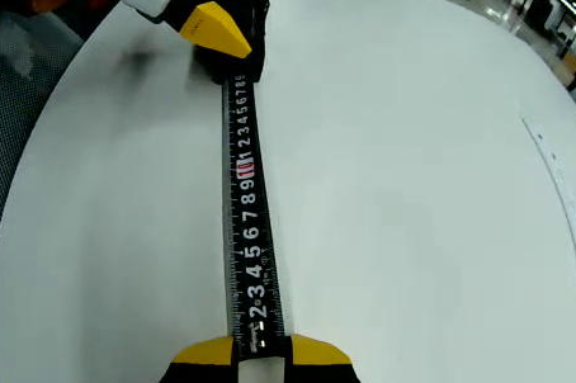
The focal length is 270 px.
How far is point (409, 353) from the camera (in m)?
0.117
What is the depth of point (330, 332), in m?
0.124
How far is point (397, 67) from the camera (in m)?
0.208
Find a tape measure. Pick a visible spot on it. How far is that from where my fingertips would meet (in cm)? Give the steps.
Where the fingertips would meet: pixel (271, 326), depth ≈ 12.5 cm
Tape measure: pixel (253, 285), depth ≈ 11.7 cm
Ahead = object depth - fingertip depth = 11.7 - 12.5 = -0.8 cm
Right of the fingertips ≈ -0.9 cm
Down from the fingertips ≈ -2.5 cm
Straight-line distance = √(ahead² + right² + down²) = √((-0.8)² + (-0.9)² + (-2.5)²) = 2.8 cm
